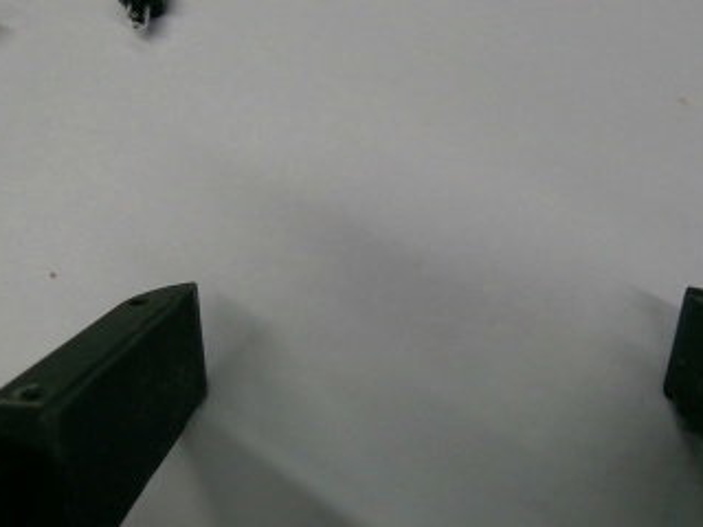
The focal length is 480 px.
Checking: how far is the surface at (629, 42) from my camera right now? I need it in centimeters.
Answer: 13.5 cm
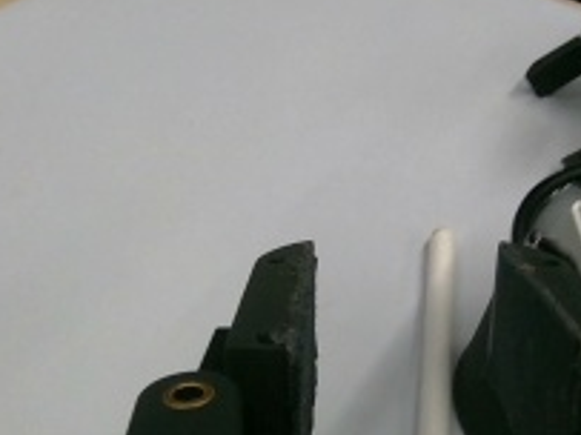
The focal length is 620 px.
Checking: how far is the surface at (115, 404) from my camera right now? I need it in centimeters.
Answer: 25.2 cm
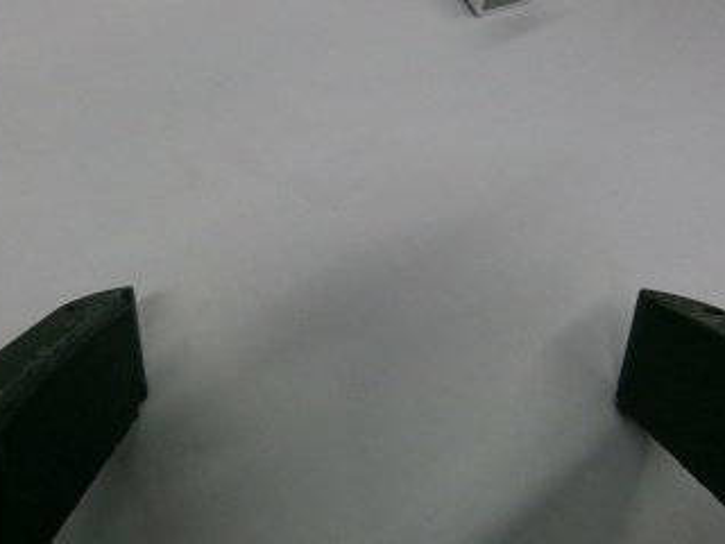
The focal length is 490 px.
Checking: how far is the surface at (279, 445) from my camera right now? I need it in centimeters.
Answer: 9.3 cm
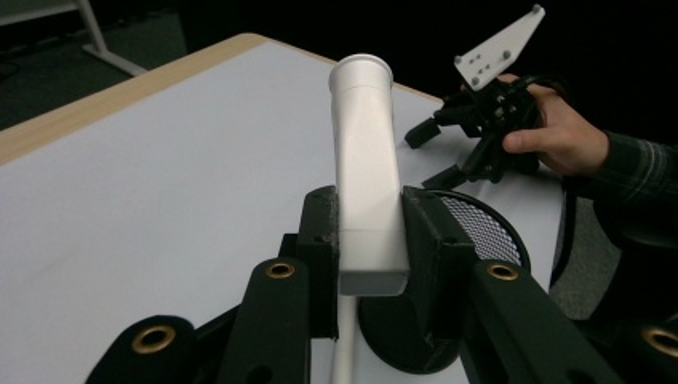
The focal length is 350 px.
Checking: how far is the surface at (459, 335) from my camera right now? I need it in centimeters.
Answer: 7.8 cm
